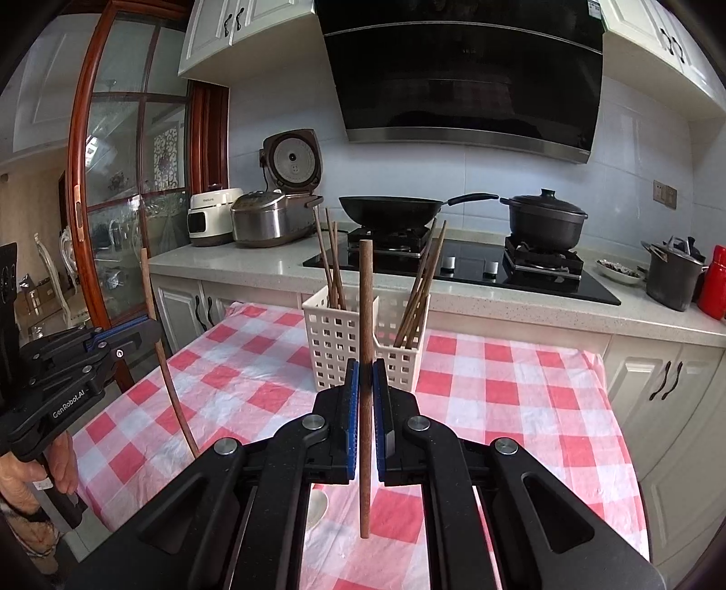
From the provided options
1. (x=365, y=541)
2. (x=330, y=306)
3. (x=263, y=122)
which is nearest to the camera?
(x=365, y=541)

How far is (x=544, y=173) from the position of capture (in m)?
0.824

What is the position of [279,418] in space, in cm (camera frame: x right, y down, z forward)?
(-11.9, 16.4, 35.3)

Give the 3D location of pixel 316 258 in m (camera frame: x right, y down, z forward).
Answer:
(-0.126, -0.109, 0.718)

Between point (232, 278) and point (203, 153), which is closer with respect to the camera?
point (232, 278)

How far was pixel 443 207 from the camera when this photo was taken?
1.017 m

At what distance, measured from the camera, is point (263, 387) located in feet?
1.350

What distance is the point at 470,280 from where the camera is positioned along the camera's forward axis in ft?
1.878

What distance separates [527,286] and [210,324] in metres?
0.924

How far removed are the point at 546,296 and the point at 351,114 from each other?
0.854 meters

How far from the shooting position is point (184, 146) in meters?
1.085

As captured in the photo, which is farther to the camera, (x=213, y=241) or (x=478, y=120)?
(x=213, y=241)

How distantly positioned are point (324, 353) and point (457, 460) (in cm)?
31.2

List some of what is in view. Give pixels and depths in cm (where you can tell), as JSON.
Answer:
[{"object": "basket", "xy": [336, 344], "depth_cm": 35.3}, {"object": "wooden glass door", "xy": [118, 181]}]

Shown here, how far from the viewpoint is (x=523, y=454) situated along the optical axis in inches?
2.43

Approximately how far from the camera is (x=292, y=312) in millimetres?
662

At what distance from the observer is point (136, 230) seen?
101.5 centimetres

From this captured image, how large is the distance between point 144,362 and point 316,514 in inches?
79.14
